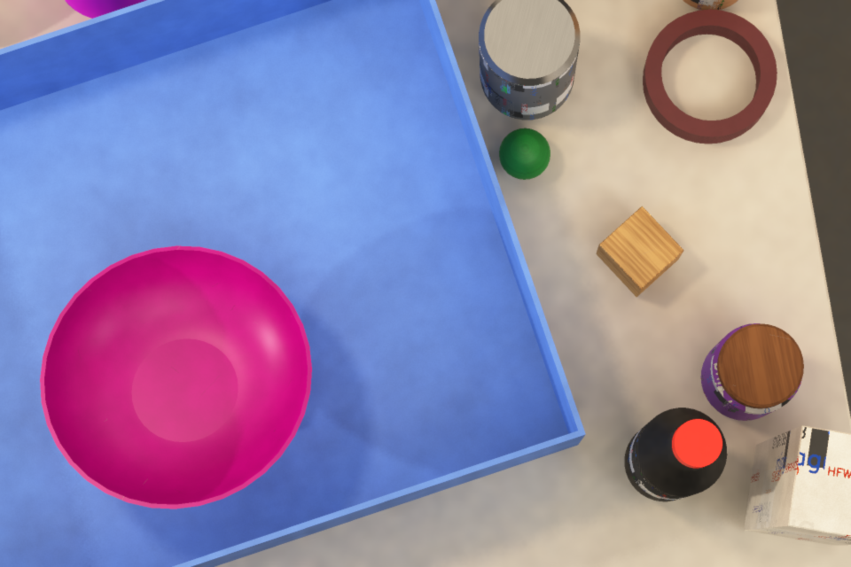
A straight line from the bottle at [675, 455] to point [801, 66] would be 1.19m long.
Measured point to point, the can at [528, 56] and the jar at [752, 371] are 0.28m apart.
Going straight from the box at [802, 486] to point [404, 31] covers 0.50m.
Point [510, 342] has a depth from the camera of 1.33m.
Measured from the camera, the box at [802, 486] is 1.11m away.
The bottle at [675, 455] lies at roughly 1.10m from the camera.
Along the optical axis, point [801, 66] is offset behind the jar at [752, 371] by 0.95m.
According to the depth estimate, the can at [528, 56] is 1.26m from the camera.
